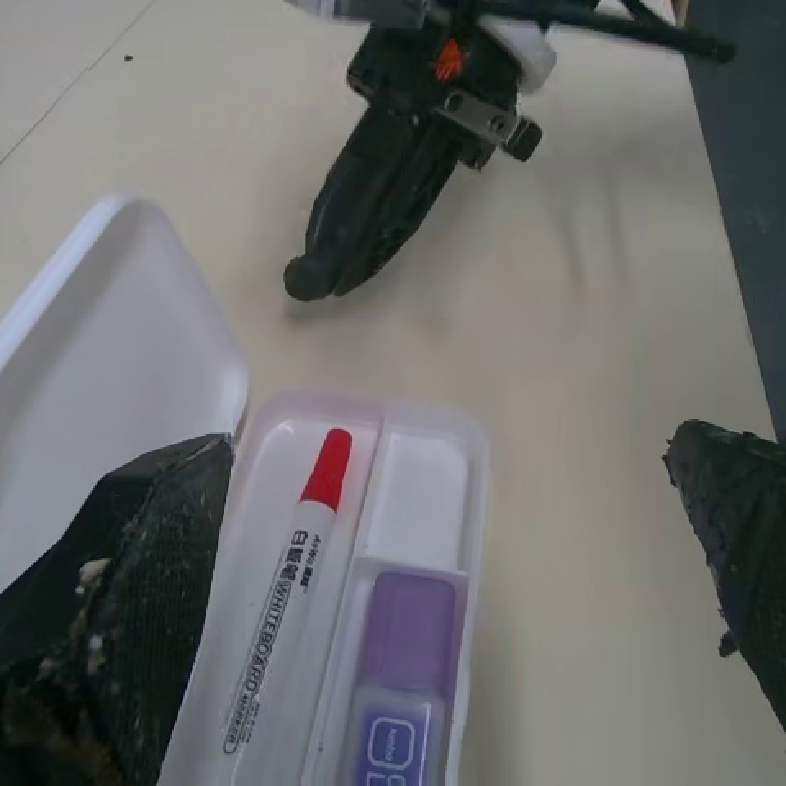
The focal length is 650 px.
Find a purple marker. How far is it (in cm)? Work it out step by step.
Position in the image: (405, 688)
Edge pixels: (359, 676), (451, 689)
Size in the image = sqrt((451 - 359)**2 + (689 - 676)**2) = 93 px
Physical size ~ 2.6 cm
Distance = focal length * physical size / size in the image = 650 * 2.6 / 93 = 18.2 cm
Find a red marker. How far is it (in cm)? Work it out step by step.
Position in the image: (274, 647)
Edge pixels: (270, 588), (309, 600)
Size in the image = sqrt((309 - 270)**2 + (600 - 588)**2) = 41 px
Physical size ~ 1.3 cm
Distance = focal length * physical size / size in the image = 650 * 1.3 / 41 = 20.6 cm
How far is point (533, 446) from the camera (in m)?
0.24
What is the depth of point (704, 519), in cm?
9.0
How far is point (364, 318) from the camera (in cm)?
27.3
